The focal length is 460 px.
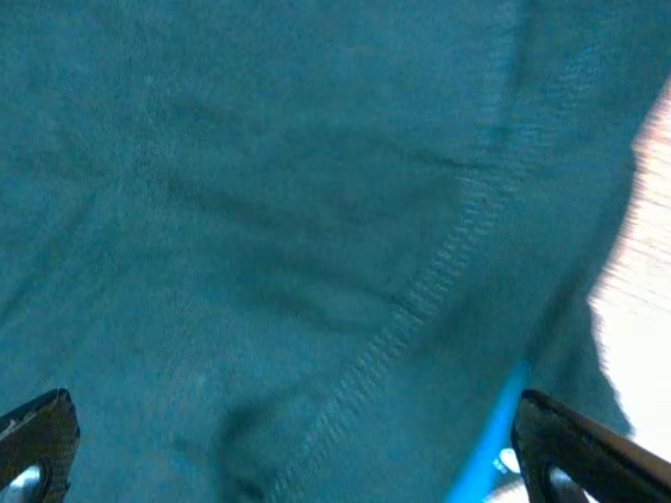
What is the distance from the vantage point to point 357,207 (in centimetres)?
20.1

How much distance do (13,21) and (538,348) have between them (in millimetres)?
279

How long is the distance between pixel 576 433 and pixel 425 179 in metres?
0.140

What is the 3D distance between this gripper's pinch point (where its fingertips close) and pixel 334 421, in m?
0.096

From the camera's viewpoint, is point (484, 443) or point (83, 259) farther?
point (83, 259)

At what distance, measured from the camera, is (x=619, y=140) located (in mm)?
208

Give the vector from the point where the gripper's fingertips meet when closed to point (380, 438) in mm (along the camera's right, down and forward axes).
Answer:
(26, 40, 86)

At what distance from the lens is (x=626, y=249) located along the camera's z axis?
0.207 meters

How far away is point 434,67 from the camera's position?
0.673 feet

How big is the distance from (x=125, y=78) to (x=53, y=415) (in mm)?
172

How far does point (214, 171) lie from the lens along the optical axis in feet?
0.663

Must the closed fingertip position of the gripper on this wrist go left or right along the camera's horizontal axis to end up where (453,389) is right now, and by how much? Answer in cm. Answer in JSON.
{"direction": "right", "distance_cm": 5.5}

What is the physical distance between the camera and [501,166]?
0.659ft

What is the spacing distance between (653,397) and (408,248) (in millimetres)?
123

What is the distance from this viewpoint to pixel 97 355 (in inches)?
7.66

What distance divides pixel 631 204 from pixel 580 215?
0.090 ft

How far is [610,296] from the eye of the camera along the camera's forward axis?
206 mm

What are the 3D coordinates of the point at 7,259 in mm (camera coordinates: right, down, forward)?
(-152, 4, 198)

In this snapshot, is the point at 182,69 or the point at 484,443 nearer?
the point at 484,443

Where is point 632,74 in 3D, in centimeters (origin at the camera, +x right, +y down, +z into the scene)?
(13.1, -7.8, 21.0)

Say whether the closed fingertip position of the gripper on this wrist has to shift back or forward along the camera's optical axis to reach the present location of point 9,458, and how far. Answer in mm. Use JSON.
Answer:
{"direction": "back", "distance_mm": 26}

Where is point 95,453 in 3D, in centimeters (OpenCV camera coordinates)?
(-10.3, 8.7, 18.6)

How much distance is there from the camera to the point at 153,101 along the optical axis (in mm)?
204

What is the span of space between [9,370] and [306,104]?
181mm

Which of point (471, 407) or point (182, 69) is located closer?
point (471, 407)
